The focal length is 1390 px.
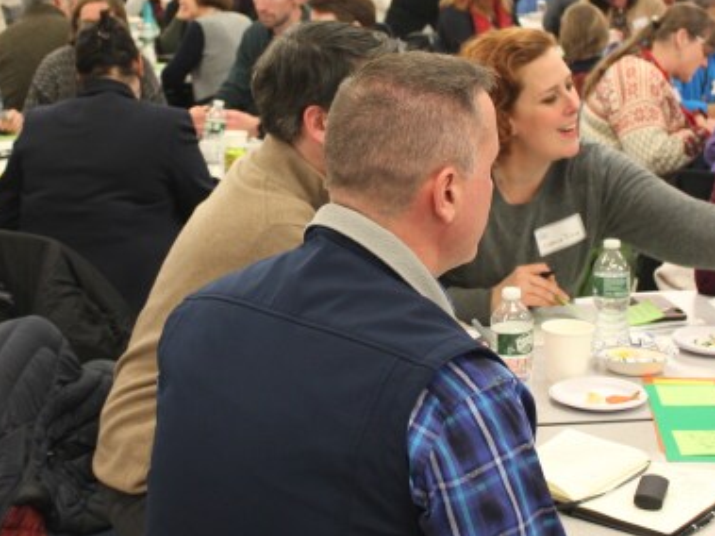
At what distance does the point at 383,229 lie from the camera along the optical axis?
1720 millimetres

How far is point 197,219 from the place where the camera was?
2.48m

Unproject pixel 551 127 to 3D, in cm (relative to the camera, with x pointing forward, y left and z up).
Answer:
(318, -44, 32)

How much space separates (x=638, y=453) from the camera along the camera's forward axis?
2.28 m

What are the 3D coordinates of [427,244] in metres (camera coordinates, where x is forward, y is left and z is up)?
(1.78, -0.09, 0.03)

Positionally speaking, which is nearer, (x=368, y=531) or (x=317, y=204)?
(x=368, y=531)

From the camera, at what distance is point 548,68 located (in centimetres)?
324

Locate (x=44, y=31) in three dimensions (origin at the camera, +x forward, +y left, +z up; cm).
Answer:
(644, 146, 110)

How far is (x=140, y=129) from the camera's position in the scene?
3949 mm

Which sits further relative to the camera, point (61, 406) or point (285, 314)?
point (61, 406)

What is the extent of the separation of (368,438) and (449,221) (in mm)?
364

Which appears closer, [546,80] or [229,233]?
[229,233]

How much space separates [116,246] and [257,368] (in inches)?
97.8

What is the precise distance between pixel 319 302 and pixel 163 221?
2.51 meters

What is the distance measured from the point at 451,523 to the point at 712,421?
112 cm

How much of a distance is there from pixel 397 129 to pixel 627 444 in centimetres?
91

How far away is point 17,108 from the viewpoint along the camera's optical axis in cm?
645

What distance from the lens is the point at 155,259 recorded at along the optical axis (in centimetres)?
405

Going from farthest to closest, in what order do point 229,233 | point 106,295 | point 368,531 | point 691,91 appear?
point 691,91
point 106,295
point 229,233
point 368,531

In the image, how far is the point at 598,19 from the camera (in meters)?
6.07

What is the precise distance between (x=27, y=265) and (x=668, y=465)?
154cm

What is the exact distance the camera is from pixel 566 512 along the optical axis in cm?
213

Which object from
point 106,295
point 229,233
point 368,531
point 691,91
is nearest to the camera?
point 368,531
